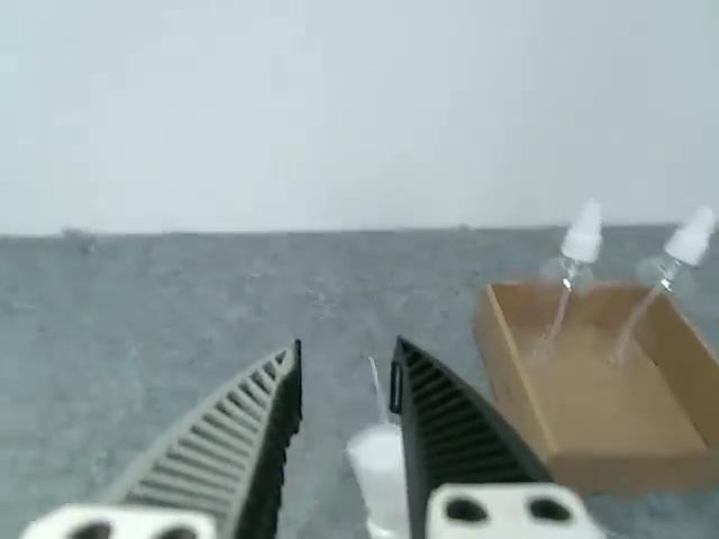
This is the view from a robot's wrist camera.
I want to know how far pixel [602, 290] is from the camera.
0.401 meters, roughly.
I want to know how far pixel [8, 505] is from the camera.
0.287 meters, roughly.
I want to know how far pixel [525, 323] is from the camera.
0.411 meters, roughly.
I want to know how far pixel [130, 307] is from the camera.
0.391 meters, roughly.
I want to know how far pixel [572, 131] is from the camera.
0.483 meters, roughly.
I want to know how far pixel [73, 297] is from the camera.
0.397 meters, roughly.
